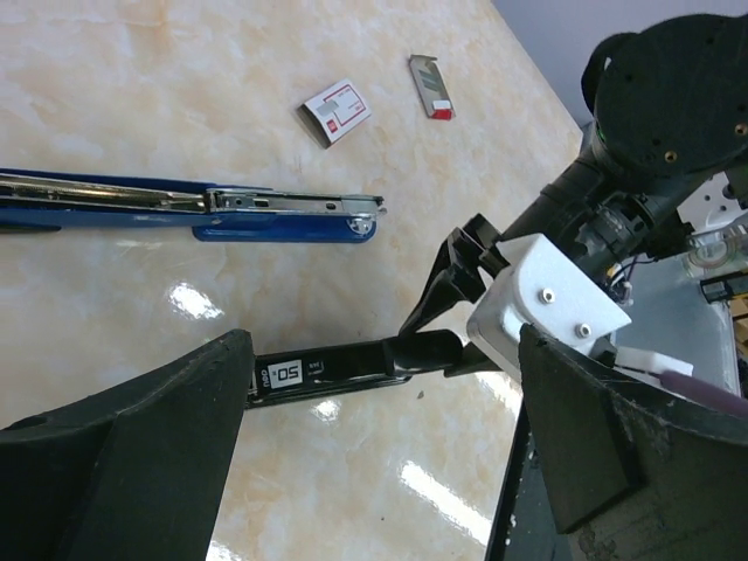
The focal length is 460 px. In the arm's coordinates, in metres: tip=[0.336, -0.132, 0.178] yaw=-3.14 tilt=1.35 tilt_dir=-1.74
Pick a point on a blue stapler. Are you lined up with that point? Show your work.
Blue stapler: pixel (40, 201)
Spot straight below the gripper: (219, 403)
Gap right in the image ~ -0.111 m
Gap up in the image ~ 0.080 m
Image right, in the arm's axes = (cos(yaw), sin(yaw)) = (cos(-3.14), sin(-3.14)) = (-1.000, -0.002)
Image up, in the arm's axes = (-sin(yaw), cos(yaw)) = (0.002, -1.000)
Move = gap right * image right + gap up * image up = -0.111 * (-1.000, -0.002) + 0.080 * (0.002, -1.000) = (0.111, -0.080) m
Goal = tip + move = (0.336, -0.132) + (0.111, -0.080) = (0.447, -0.212) m
Distance to move = sqrt(0.111**2 + (-0.080)**2) = 0.137 m
Lined up (within 0.02 m)? 0.137 >= 0.02, so no
